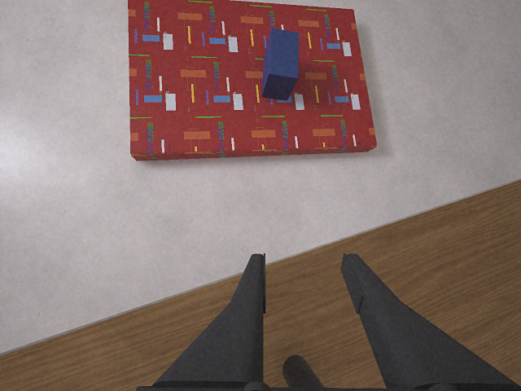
Input: how far is the hand from the book located at (222, 80) at the finger tips
Give it in inches. Format: JSON
Output: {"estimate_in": 7.4}
Input: how far is the hand from the block located at (280, 64) at the finger tips
Give it in inches. Format: JSON
Output: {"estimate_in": 6.4}
Input: how far is the hand from the point at (40, 173) at the finger tips
Give it in inches. Format: JSON
Output: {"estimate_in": 8.8}
Input: how far is the hand from the point at (85, 199) at the finger tips
Give it in inches. Format: JSON
Output: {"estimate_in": 7.6}
Input: how far is the hand from the point at (339, 220) at the finger tips
Give it in inches. Format: JSON
Output: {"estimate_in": 5.9}
